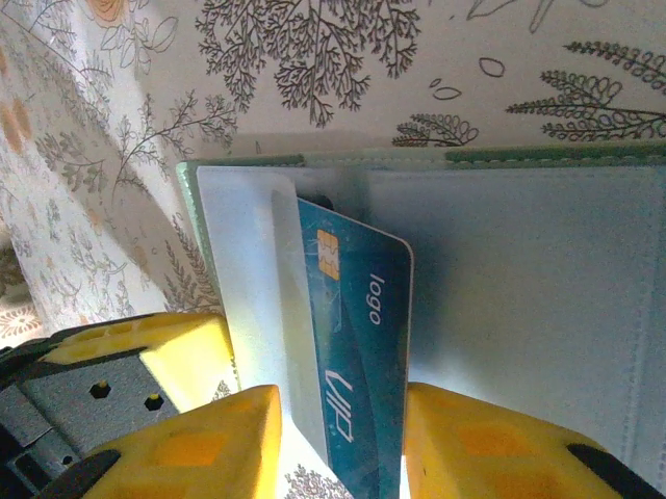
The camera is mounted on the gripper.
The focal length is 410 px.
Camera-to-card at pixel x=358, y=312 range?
10.0 centimetres.
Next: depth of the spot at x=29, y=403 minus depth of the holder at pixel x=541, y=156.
5.1 centimetres.
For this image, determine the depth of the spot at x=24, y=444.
12.9 centimetres.
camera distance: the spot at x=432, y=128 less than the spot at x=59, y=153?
Yes.
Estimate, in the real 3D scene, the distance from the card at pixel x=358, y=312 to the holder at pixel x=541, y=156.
5.3 centimetres.
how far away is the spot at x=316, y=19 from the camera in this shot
10.1 centimetres.
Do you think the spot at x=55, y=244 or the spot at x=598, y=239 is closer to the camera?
The spot at x=598, y=239.
